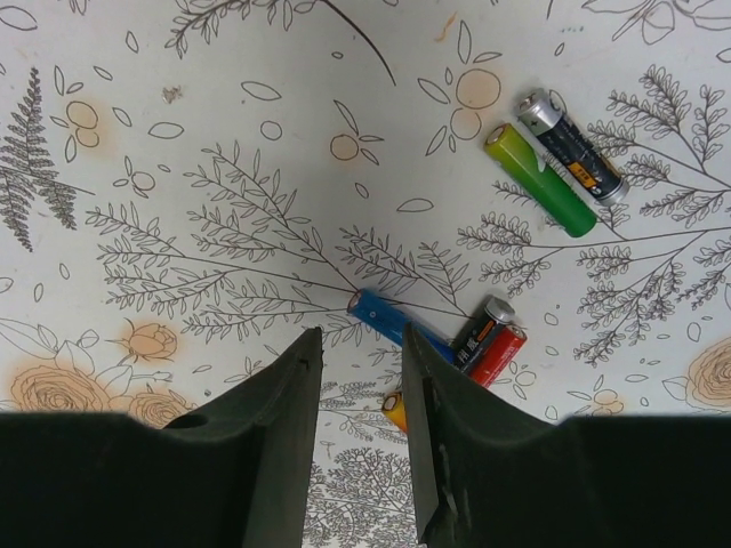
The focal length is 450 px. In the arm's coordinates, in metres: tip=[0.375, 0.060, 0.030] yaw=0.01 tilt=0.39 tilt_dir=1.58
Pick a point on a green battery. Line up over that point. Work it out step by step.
Green battery: at (506, 145)
Going straight down, the gripper lands at: (362, 321)
Gap right in the picture ≈ 0.042 m
Gap up in the picture ≈ 0.061 m
Picture right, in the arm's axes = (cos(yaw), sin(yaw)) = (cos(0.01), sin(0.01)) = (1.000, 0.010)
Picture up, in the arm's axes = (-sin(yaw), cos(yaw)) = (-0.010, 1.000)
Move = gap right × picture right + gap up × picture up = 0.042 × (1.000, 0.010) + 0.061 × (-0.010, 1.000) = (0.041, 0.061) m
Target = tip + move = (0.375, 0.060) + (0.041, 0.061) = (0.416, 0.121) m
Length of the move = √(0.041² + 0.061²) = 0.073 m
Lined up before moving (within 0.02 m)? 0.073 ≥ 0.02, so no
